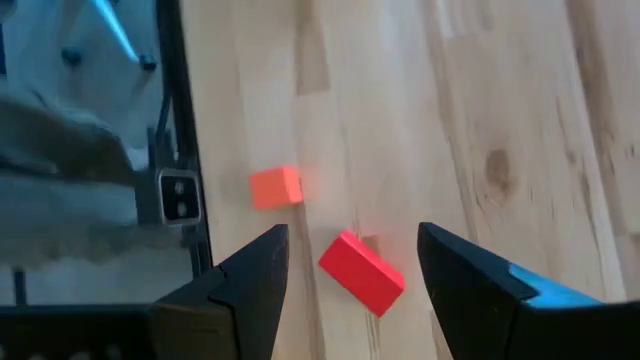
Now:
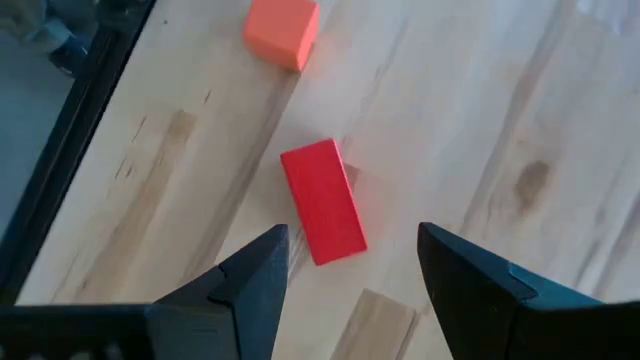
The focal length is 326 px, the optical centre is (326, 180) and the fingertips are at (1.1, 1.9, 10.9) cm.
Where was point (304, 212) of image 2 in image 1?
[352, 288]
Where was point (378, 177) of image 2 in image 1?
[390, 233]
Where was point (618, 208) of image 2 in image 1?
[580, 139]
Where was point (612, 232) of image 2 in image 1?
[590, 162]
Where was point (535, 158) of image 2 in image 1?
[489, 151]
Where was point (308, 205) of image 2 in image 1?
[351, 284]
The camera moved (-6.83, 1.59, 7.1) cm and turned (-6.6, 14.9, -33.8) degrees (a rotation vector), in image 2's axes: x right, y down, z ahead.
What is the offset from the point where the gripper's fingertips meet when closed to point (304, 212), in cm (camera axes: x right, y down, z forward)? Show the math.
Match in image 1: (352, 288)
Lens distortion: small
Without the rotation = (352, 288) rotated by (6.6, -14.9, 33.8) degrees = (217, 224)
Shift in x = 217 - 304 = -87 px
Pixels from centre = 217 - 326 = -109 px
Depth = (focal length * move right - pixels from centre * move ahead) / shift = (326 * (-6.83) - (-109) * 7.1) / (-87) = (-2226.58 - (-773.9)) / (-87) = -1452.68 / (-87) = 16.7 cm
Right of the camera = (x - centre x) * depth / focal length = (304 - 326) * 16.7 / 326 = -1.1 cm
Down from the camera = (y - centre y) * depth / focal length = (212 - 180) * 16.7 / 326 = 1.6 cm
From the fingertips = (right, down, depth) - fingertips = (-1.1, 1.6, 16.7) - (1.1, 1.9, 10.9) = (-2.2, -0.3, 5.8) cm
Would closing now pinch that exact spot? no
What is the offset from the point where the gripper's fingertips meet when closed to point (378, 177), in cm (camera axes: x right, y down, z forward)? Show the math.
Match in image 1: (390, 233)
Lens distortion: small
Without the rotation = (390, 233) rotated by (6.6, -14.9, 33.8) degrees = (280, 199)
Shift in x = 280 - 378 = -98 px
Pixels from centre = 280 - 326 = -46 px
Depth = (focal length * move right - pixels from centre * move ahead) / shift = (326 * (-6.83) - (-46) * 7.1) / (-98) = (-2226.58 - (-326.6)) / (-98) = -1899.98 / (-98) = 19.4 cm
Right of the camera = (x - centre x) * depth / focal length = (378 - 326) * 19.4 / 326 = 3.1 cm
Down from the camera = (y - centre y) * depth / focal length = (177 - 180) * 19.4 / 326 = -0.2 cm
From the fingertips = (right, down, depth) - fingertips = (3.1, -0.2, 19.4) - (1.1, 1.9, 10.9) = (2.0, -2.1, 8.5) cm
Would closing now pinch that exact spot? no
